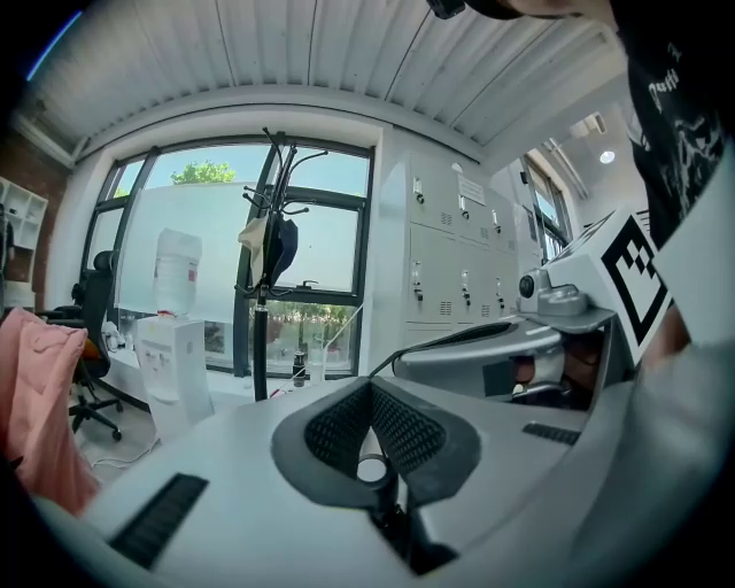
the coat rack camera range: 0.56 m
